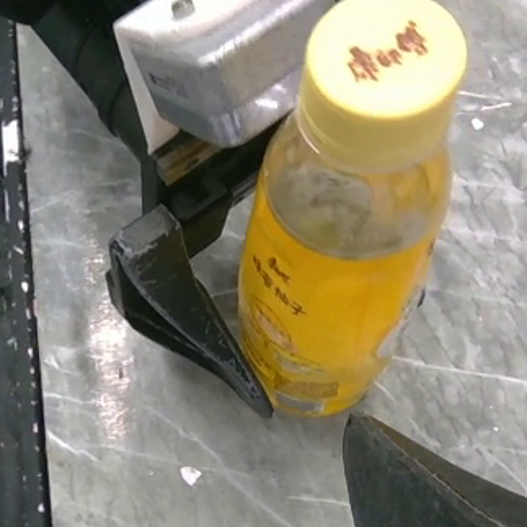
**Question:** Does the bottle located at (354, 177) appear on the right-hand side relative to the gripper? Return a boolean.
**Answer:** True

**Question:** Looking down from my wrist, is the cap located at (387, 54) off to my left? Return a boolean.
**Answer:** False

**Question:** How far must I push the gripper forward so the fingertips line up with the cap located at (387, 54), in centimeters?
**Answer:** 3.9 centimeters

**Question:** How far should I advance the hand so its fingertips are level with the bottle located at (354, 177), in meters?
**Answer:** 0.037 meters

